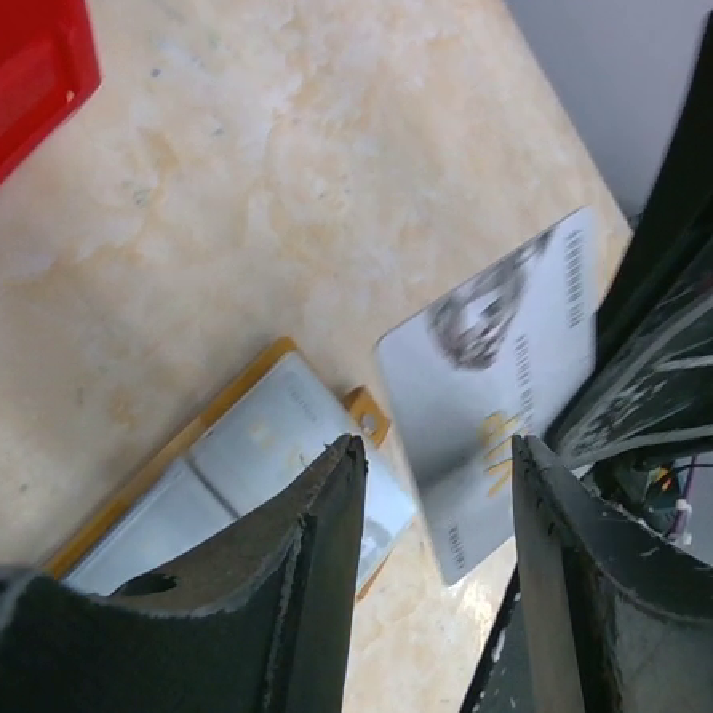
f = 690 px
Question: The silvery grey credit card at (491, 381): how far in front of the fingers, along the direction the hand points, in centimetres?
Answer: 0.9 centimetres.

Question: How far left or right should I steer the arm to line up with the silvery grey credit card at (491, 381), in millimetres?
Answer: Right: 11 millimetres.

